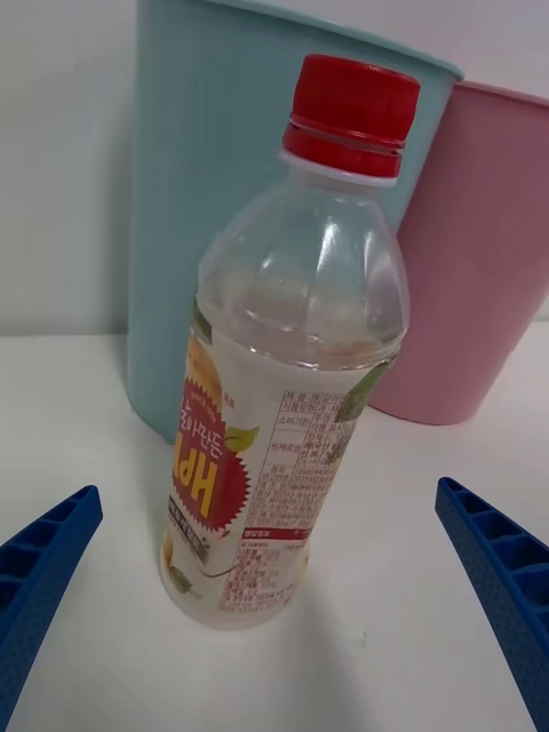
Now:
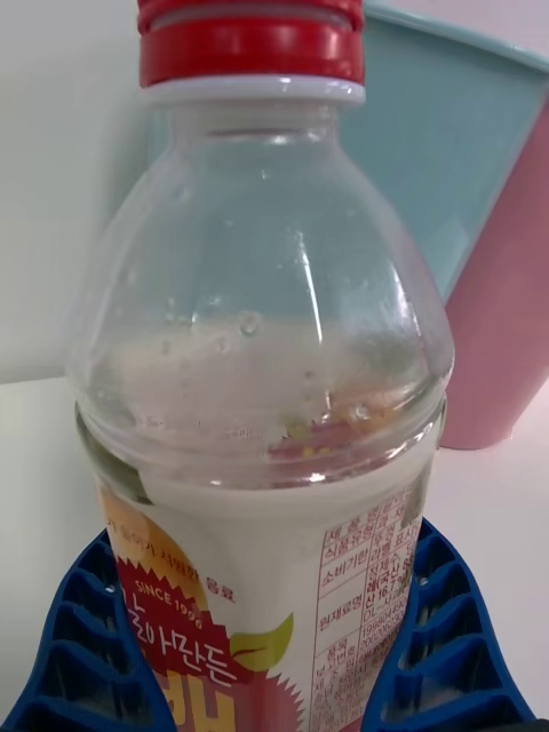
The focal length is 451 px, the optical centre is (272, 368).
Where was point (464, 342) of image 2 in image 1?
[421, 315]
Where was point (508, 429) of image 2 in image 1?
[473, 407]
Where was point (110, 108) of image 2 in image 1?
[116, 101]
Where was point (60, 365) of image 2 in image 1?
[68, 324]
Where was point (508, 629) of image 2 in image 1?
[432, 561]
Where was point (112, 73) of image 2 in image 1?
[119, 73]
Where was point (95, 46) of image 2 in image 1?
[105, 50]
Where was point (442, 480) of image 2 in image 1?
[400, 444]
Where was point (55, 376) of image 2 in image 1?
[64, 334]
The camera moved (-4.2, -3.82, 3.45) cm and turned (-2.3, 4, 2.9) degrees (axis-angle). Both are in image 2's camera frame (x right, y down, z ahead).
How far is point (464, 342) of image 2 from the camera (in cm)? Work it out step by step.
Same point in image 1: (421, 315)
Lens distortion: small
Corrected for the turn = (421, 315) rotated by (2.3, -4, -2.9) degrees = (384, 291)
Parallax in x = 384 − 464 = -80 px
Pixels from centre = 384 − 272 = 112 px
Depth = (focal length × move right − pixels from centre × move ahead) / parallax = (451 × (-4.2) − 112 × 3.45) / (-80) = (-1894.2 − 386.4) / (-80) = -2280.6 / (-80) = 28.5 cm
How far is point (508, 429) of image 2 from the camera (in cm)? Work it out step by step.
Same point in image 1: (473, 407)
Lens distortion: small
Corrected for the turn = (473, 407) rotated by (2.3, -4, -2.9) degrees = (437, 379)
Parallax in x = 437 − 508 = -71 px
Pixels from centre = 437 − 272 = 165 px
Depth = (focal length × move right − pixels from centre × move ahead) / parallax = (451 × (-4.2) − 165 × 3.45) / (-71) = (-1894.2 − 569.25) / (-71) = -2463.45 / (-71) = 34.7 cm
